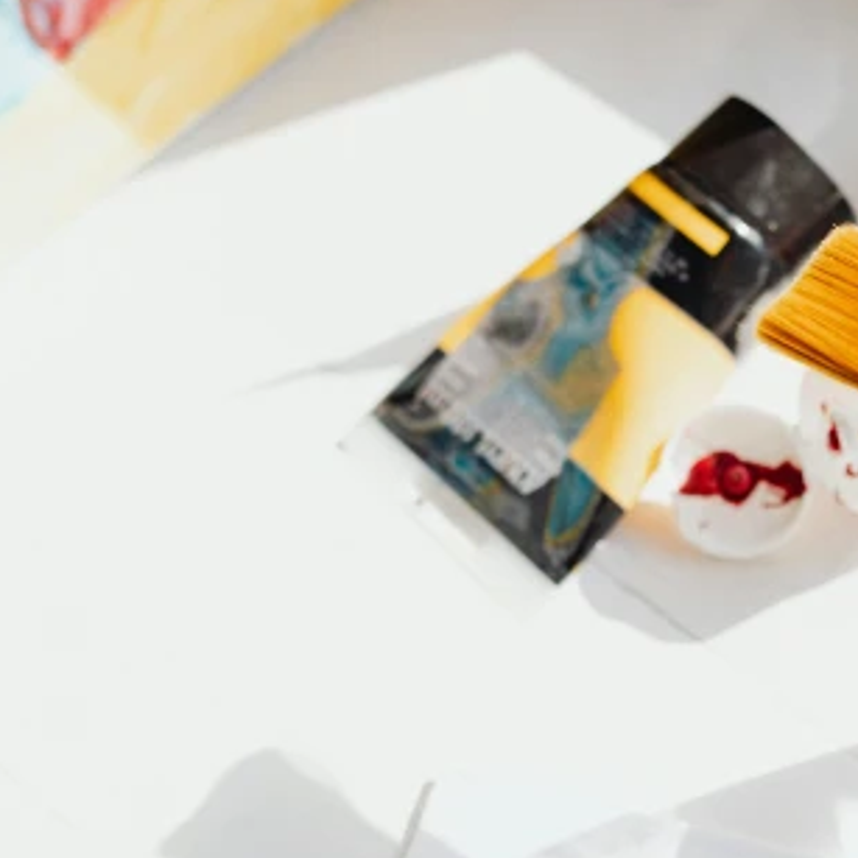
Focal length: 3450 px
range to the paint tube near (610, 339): 32.4 inches
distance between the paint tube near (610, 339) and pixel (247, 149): 5.2 inches
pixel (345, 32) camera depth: 35.9 inches
